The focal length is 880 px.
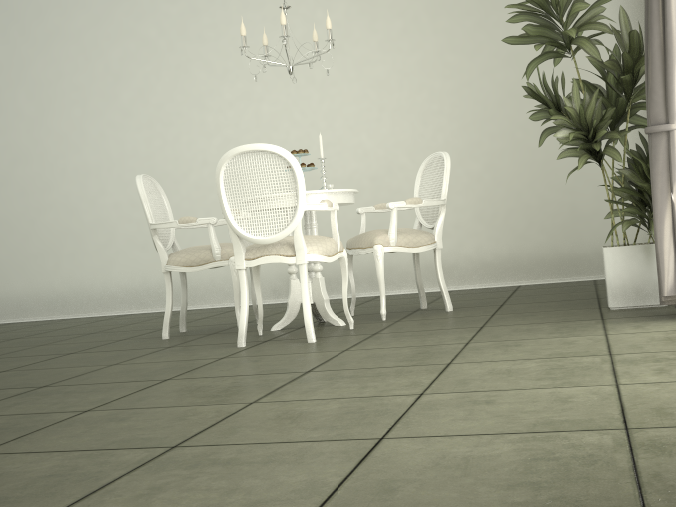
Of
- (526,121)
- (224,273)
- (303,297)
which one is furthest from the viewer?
(224,273)

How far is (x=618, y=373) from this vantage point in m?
2.89

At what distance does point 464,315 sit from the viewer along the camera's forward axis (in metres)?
5.32

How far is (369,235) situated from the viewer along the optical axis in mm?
5608

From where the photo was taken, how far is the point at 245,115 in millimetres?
8092

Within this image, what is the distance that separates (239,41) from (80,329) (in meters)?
2.94

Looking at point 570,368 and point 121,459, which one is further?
point 570,368

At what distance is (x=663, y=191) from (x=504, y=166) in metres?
3.36

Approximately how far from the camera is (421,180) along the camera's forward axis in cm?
607

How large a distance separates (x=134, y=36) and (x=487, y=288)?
4.06 metres

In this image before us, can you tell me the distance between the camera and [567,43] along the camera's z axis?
16.0 feet

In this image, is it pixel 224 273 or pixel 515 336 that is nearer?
pixel 515 336

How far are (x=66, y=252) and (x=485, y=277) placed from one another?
4009 millimetres

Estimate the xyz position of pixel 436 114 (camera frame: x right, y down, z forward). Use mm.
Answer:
(863, -1216, 7613)

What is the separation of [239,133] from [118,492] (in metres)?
6.29

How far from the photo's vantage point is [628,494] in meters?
1.64

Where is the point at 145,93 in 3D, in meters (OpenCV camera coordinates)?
(-1.80, -1.51, 8.35)

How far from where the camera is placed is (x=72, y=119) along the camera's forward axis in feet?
28.1

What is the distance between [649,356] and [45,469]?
2.06 meters

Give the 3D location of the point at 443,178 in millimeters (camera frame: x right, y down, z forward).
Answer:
(687, -489, 5672)

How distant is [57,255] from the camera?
8.65m

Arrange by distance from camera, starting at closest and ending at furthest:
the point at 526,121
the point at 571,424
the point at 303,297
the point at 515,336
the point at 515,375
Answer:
the point at 571,424 → the point at 515,375 → the point at 515,336 → the point at 303,297 → the point at 526,121

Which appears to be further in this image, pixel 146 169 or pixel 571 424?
pixel 146 169
